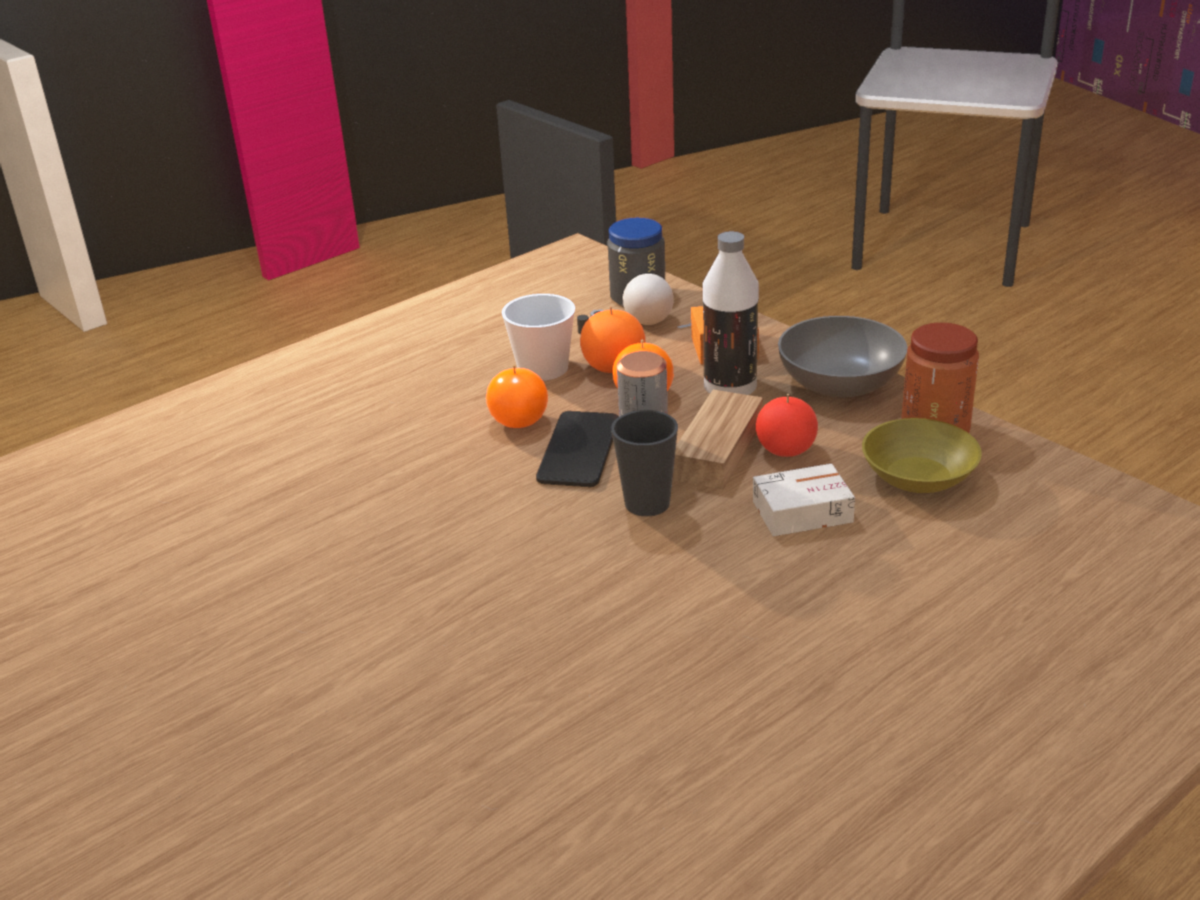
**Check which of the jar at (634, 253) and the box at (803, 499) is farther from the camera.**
the jar

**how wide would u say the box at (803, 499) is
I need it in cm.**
10 cm

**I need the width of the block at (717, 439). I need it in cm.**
7 cm

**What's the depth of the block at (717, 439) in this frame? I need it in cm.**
149 cm

